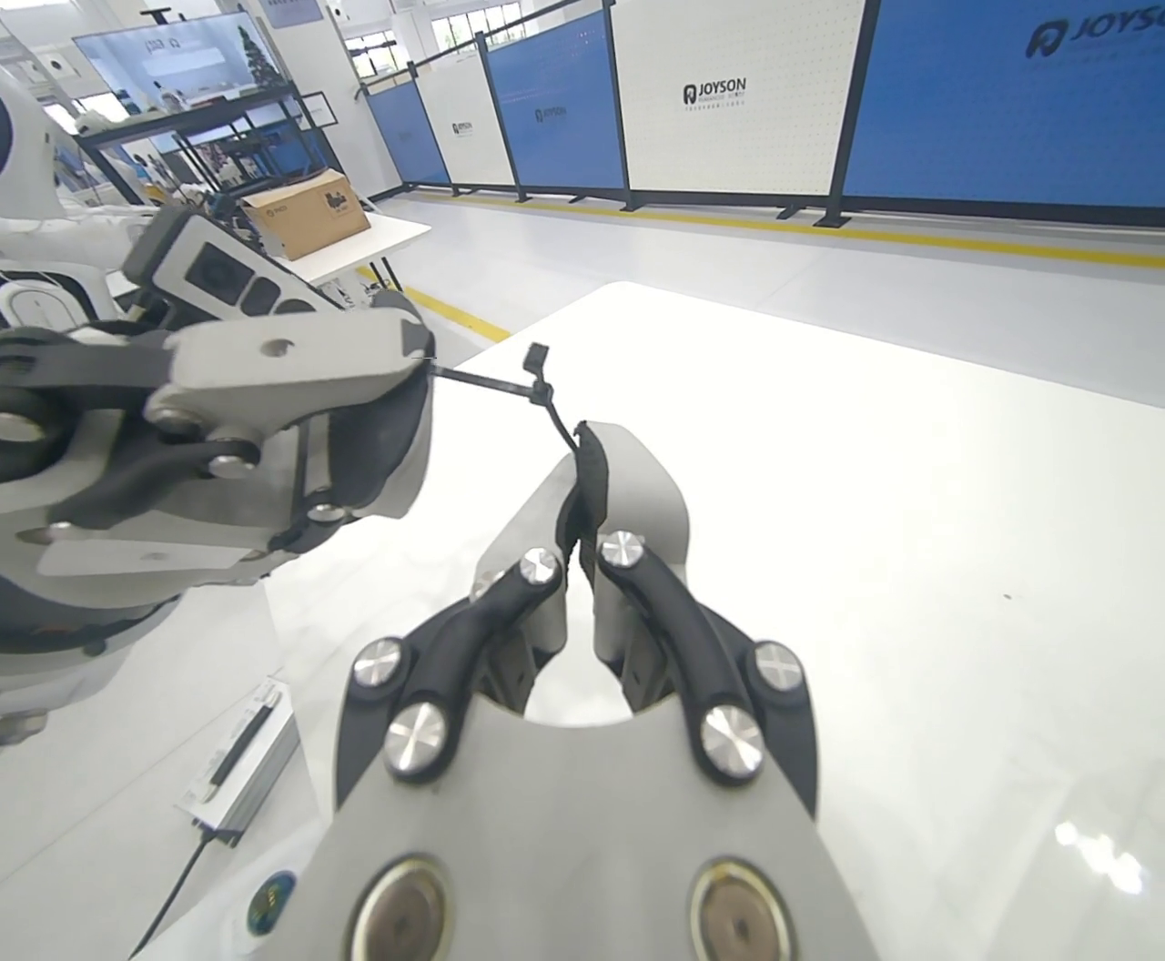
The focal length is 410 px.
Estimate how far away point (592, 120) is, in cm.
270.2
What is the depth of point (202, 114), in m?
2.840
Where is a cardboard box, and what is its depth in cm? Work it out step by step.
Pixel: (301, 218)
Endpoints: (260, 232), (353, 192)
Span in pixels = sqrt((353 - 260)^2 + (232 - 192)^2) = 101 px
Physical span ≈ 34.0 cm
Distance = focal length * physical span / span in pixels = 410 * 34.0 / 101 = 138.0 cm
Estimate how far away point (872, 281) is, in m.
1.660
